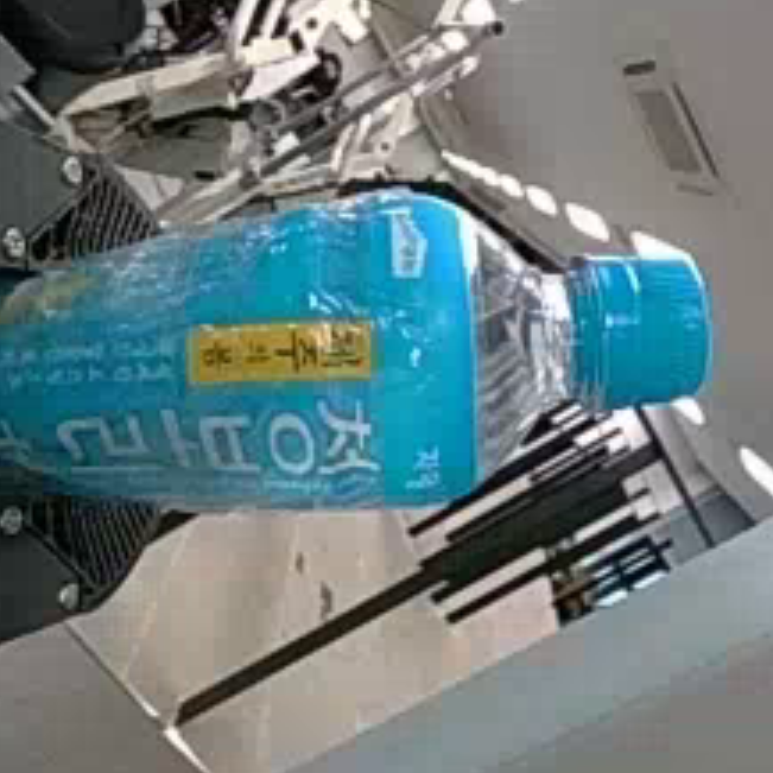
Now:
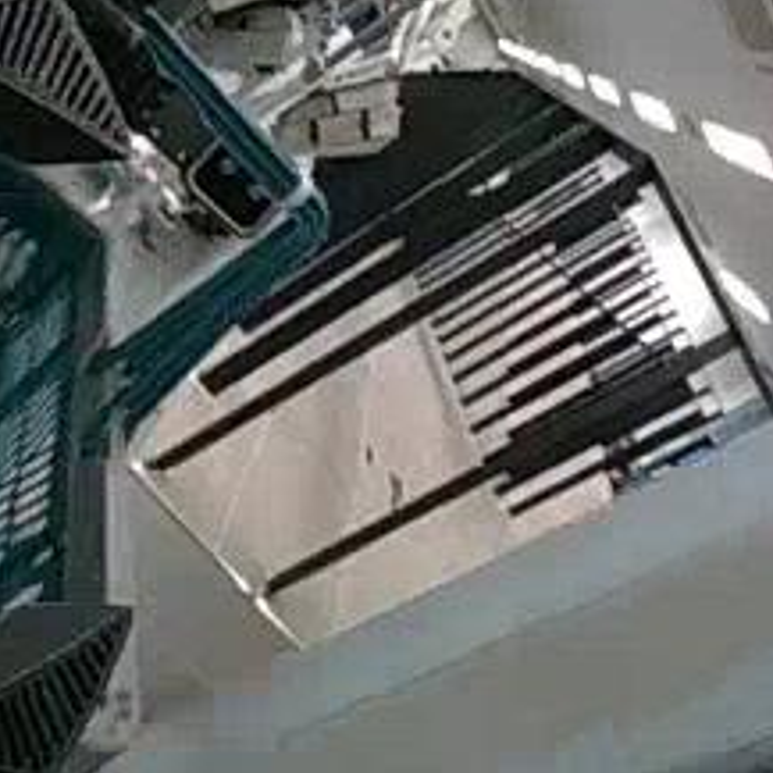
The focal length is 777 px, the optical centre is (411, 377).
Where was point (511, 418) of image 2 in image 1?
[450, 520]
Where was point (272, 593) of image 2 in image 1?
[185, 720]
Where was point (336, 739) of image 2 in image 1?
out of view
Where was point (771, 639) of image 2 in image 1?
out of view
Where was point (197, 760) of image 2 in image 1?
out of view
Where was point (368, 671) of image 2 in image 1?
out of view
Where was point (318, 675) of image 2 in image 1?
out of view
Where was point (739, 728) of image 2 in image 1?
out of view
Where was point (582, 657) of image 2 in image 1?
out of view
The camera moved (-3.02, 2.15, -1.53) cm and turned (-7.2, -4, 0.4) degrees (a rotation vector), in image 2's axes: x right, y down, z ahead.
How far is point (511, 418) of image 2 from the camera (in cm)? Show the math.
In image 1: (450, 520)
Lens distortion: small
With the camera's turn undone = (450, 520) rotated by (7.2, 4, -0.4) degrees = (504, 421)
Disparity in x = 504 − 511 = -7 px, too small to triangulate
Depth by eye ≈ 369.8 cm
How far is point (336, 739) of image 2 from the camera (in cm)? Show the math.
In image 1: out of view, so can't triangulate
Depth by eye ≈ 25.2 cm
